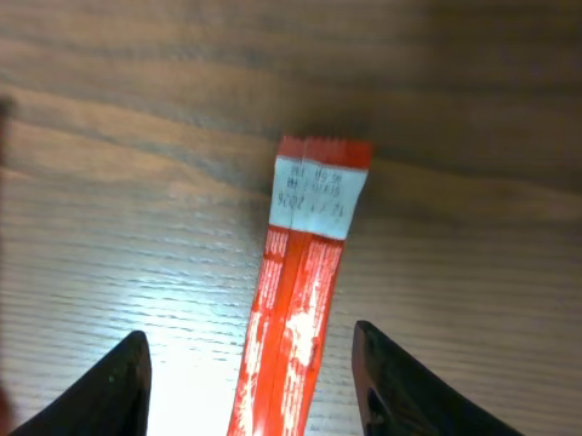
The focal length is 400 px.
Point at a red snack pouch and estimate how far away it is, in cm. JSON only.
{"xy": [321, 165], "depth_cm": 13.7}
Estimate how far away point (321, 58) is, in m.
0.145
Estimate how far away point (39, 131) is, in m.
0.159
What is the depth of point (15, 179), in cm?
16.1
